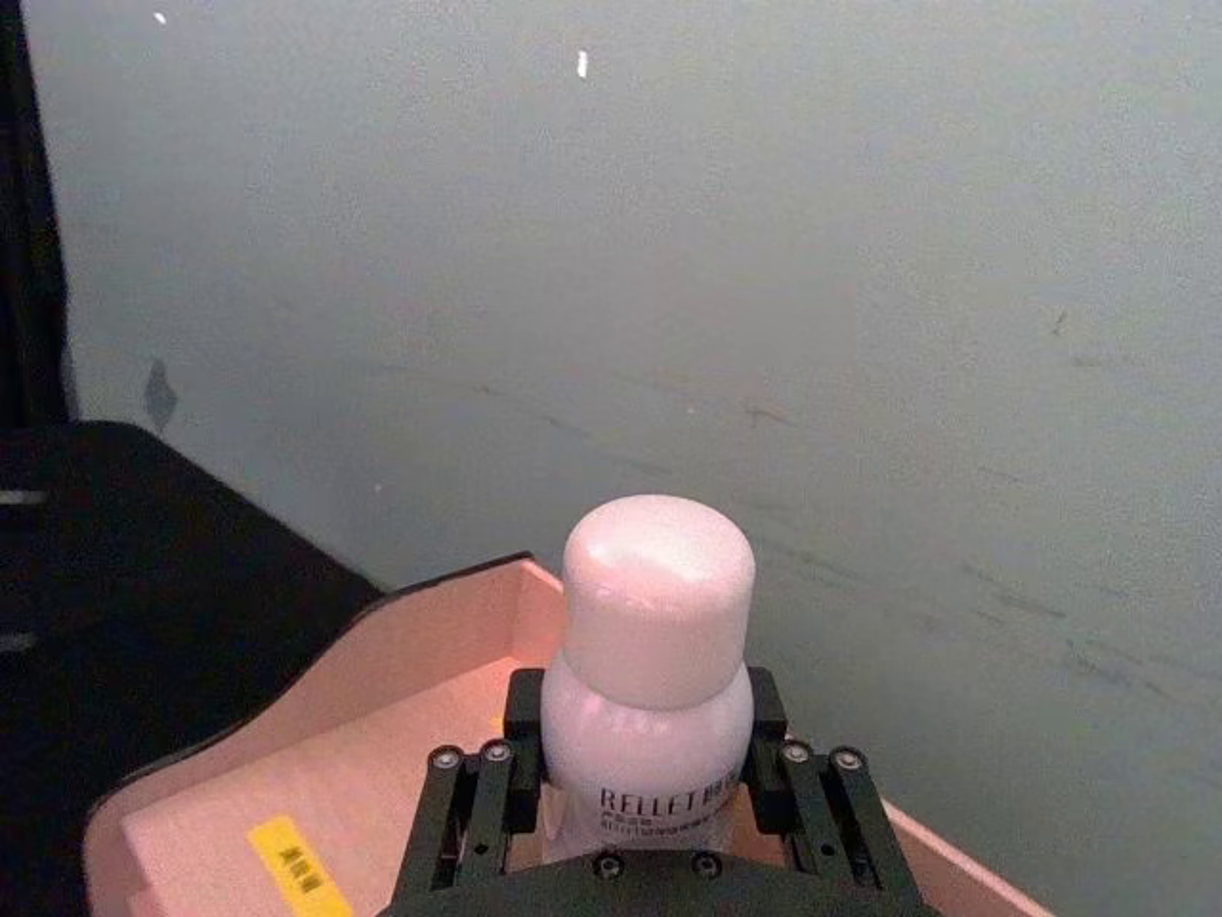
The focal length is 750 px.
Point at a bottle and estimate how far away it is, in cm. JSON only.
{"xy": [646, 686], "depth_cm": 12.6}
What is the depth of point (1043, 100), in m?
0.257
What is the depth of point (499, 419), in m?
0.456
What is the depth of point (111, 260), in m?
0.734
